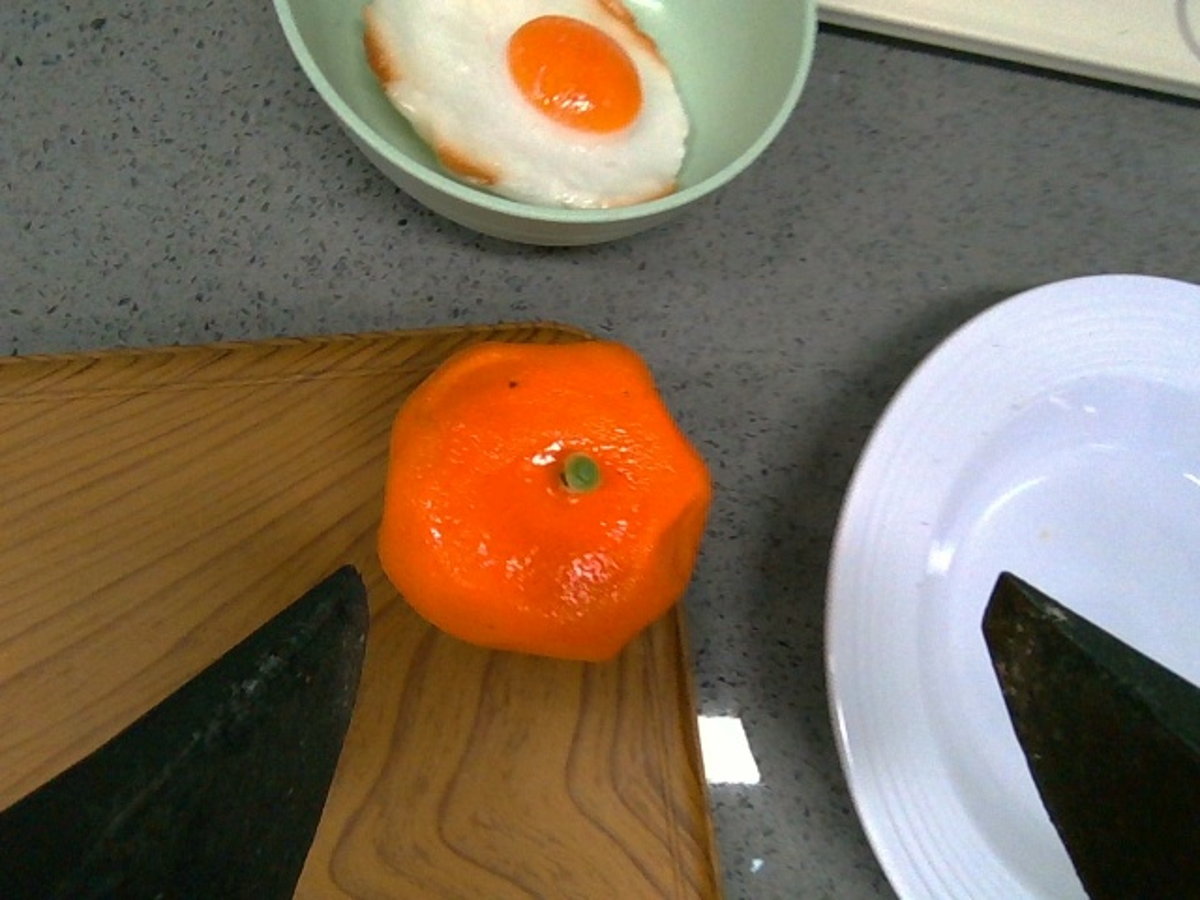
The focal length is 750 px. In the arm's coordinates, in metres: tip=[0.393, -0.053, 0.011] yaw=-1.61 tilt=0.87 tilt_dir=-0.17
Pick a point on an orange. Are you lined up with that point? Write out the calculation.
Orange: at (548, 495)
Where the gripper would land if lowered straight down: (610, 633)
Error right in the picture: about -0.014 m
Error up in the picture: about 0.024 m
Picture right, in the arm's axes = (cos(yaw), sin(yaw)) = (cos(-1.61), sin(-1.61)) = (-0.039, -0.999)
Picture up, in the arm's axes = (-sin(yaw), cos(yaw)) = (0.999, -0.039)
Move = error right * picture right + error up * picture up = -0.014 * (-0.039, -0.999) + 0.024 * (0.999, -0.039) = (0.025, 0.013) m
Target = tip + move = (0.393, -0.053) + (0.025, 0.013) = (0.418, -0.040) m
Distance to move = sqrt(0.025^2 + 0.013^2) = 0.028 m
Lined up (within 0.02 m)? 0.028 >= 0.02, so no
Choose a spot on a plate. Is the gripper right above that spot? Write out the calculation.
Plate: at (1035, 450)
Where the gripper would land if lowered straight down: (610, 633)
Error right in the picture: about 0.139 m
Error up in the picture: about 0.063 m
Picture right, in the arm's axes = (cos(yaw), sin(yaw)) = (cos(-1.61), sin(-1.61)) = (-0.039, -0.999)
Picture up, in the arm's axes = (-sin(yaw), cos(yaw)) = (0.999, -0.039)
Move = error right * picture right + error up * picture up = 0.139 * (-0.039, -0.999) + 0.063 * (0.999, -0.039) = (0.058, -0.141) m
Target = tip + move = (0.393, -0.053) + (0.058, -0.141) = (0.451, -0.194) m
Distance to move = sqrt(0.058^2 + (-0.141)^2) = 0.152 m
Lined up (within 0.02 m)? 0.152 >= 0.02, so no
